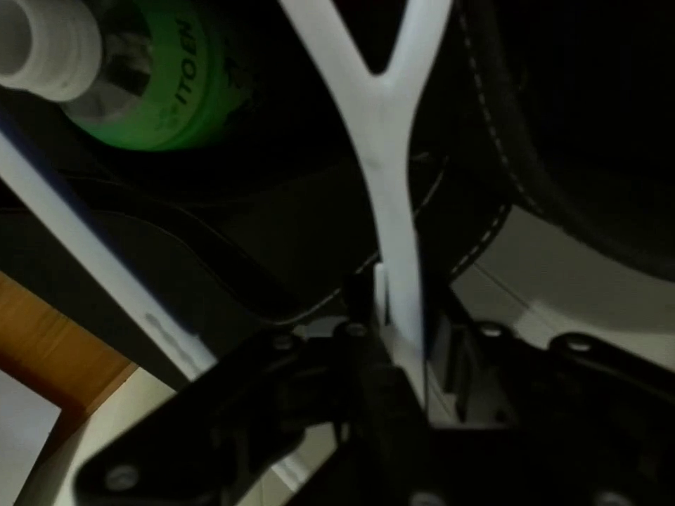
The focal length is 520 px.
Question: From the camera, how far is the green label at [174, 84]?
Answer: 171 millimeters.

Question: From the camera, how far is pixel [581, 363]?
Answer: 119 millimeters.

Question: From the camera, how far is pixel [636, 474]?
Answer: 78 millimeters.

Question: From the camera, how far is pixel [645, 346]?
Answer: 279 millimeters.

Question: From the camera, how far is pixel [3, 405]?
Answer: 821 millimeters.

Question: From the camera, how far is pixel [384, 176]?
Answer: 131 millimeters.

